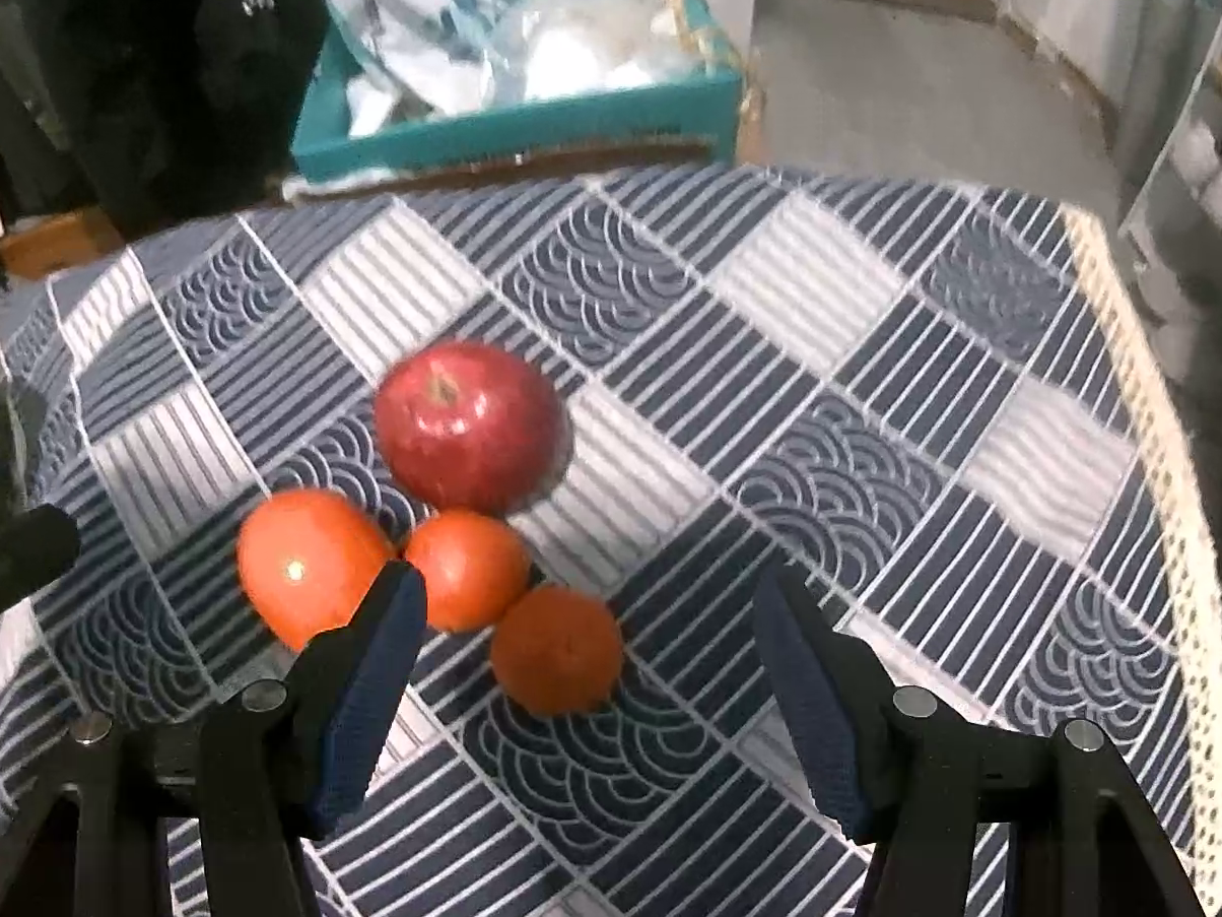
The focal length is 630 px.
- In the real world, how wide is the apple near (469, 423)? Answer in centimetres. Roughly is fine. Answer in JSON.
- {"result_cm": 7}
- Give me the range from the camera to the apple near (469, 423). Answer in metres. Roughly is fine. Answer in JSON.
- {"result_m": 0.21}
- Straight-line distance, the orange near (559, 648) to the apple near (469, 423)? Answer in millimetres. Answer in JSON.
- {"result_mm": 81}
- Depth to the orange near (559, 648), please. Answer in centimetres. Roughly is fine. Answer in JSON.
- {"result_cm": 19}
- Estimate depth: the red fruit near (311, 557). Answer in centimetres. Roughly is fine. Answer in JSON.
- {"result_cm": 19}
